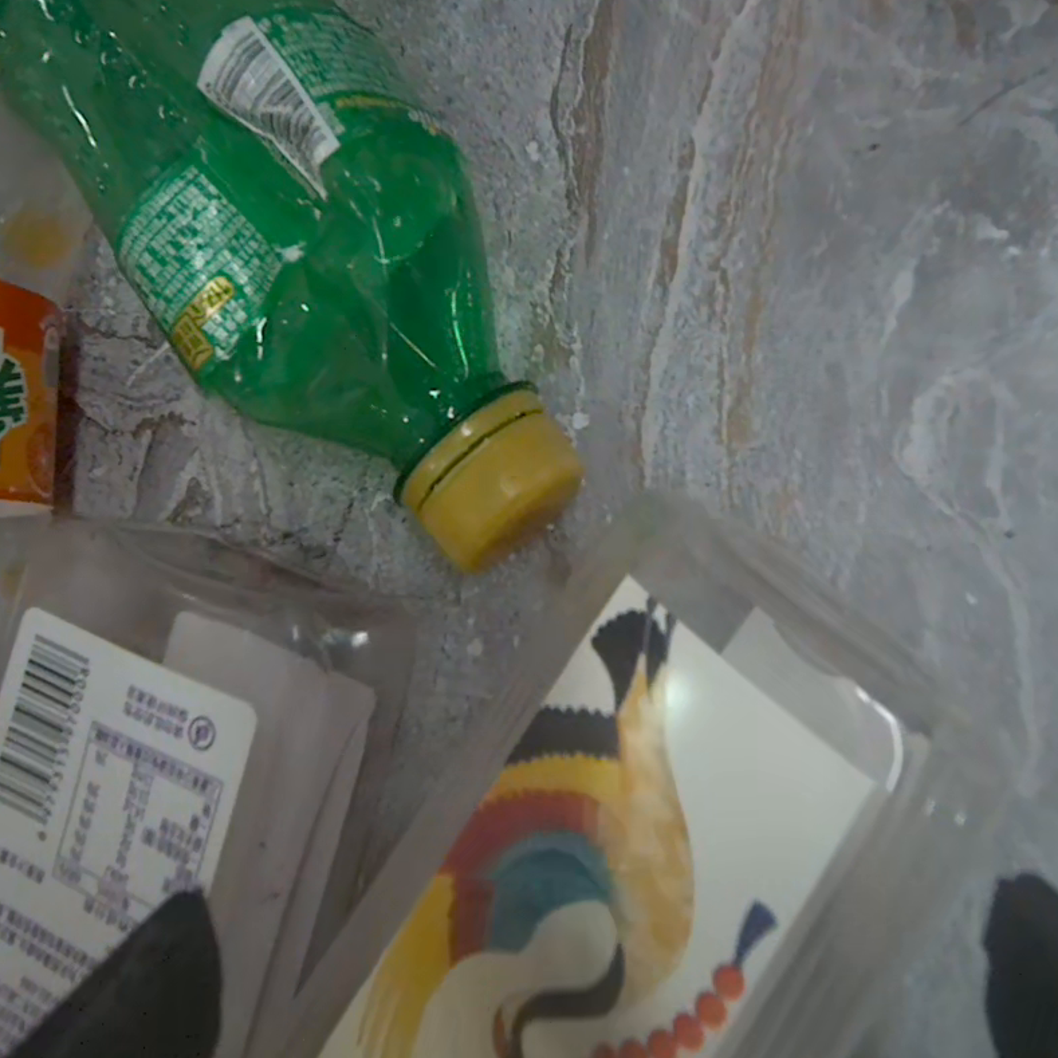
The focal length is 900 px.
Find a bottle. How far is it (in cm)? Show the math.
Position in the image: (240, 130)
Edges: (130, 278), (408, 91)
Apparent size = √((408 − 130)² + (278 − 91)²) = 335 px
Physical size ≈ 6.4 cm
Depth = focal length × physical size ÷ apparent size = 900 × 6.4 ÷ 335 = 17.2 cm
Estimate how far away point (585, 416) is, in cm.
18.0
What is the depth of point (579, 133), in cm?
18.9
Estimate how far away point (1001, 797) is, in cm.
15.1
